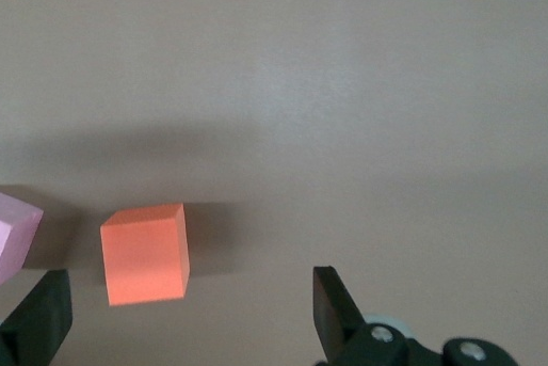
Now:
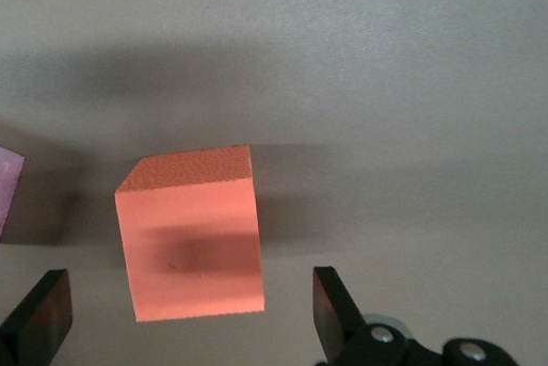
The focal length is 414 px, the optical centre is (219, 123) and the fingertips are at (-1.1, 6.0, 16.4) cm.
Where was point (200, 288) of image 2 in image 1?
[147, 283]
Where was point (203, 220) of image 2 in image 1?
[150, 242]
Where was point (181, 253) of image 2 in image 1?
[137, 262]
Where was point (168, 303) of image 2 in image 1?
[128, 293]
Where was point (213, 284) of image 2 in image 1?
[154, 280]
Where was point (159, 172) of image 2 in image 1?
[126, 216]
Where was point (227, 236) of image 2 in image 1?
[163, 251]
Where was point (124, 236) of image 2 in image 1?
[104, 252]
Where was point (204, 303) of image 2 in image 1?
[148, 292]
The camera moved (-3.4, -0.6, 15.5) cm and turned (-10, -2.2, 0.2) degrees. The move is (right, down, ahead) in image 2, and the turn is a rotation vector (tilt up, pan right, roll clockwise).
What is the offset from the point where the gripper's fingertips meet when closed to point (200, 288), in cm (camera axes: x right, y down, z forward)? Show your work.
In image 1: (147, 283)
Lens distortion: small
With the camera's turn undone = (147, 283) rotated by (10, 2.2, -0.2) degrees = (167, 204)
Parallax in y = 204 - 288 = -84 px
Pixels from centre = 204 - 123 = 81 px
Depth = (focal length · move down - pixels from centre · move ahead) / parallax = (414 · (-0.6) - 81 · 15.5) / (-84) = (-248.4 - 1255.5) / (-84) = -1503.9 / (-84) = 17.9 cm
Right of the camera = (x - centre x) · depth / focal length = (200 - 219) · 17.9 / 414 = -0.8 cm
Down from the camera = (y - centre y) · depth / focal length = (288 - 123) · 17.9 / 414 = 7.1 cm
Offset = (right, down, depth) - fingertips = (-0.8, 7.1, 17.9) - (-1.1, 6.0, 16.4) = (0.3, 1.1, 1.5) cm
If I closed now, would that point be between the fingertips? maybe
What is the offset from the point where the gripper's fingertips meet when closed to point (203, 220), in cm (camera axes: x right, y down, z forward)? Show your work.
In image 1: (150, 242)
Lens distortion: small
With the camera's turn undone = (150, 242) rotated by (10, 2.2, -0.2) degrees = (169, 167)
Parallax in y = 167 - 220 = -53 px
Pixels from centre = 167 - 123 = 44 px
Depth = (focal length · move down - pixels from centre · move ahead) / parallax = (414 · (-0.6) - 44 · 15.5) / (-53) = (-248.4 - 682) / (-53) = -930.4 / (-53) = 17.6 cm
Right of the camera = (x - centre x) · depth / focal length = (203 - 219) · 17.6 / 414 = -0.7 cm
Down from the camera = (y - centre y) · depth / focal length = (220 - 123) · 17.6 / 414 = 4.1 cm
Offset = (right, down, depth) - fingertips = (-0.7, 4.1, 17.6) - (-1.1, 6.0, 16.4) = (0.4, -1.9, 1.2) cm
If I closed now, would that point be between the fingertips? maybe
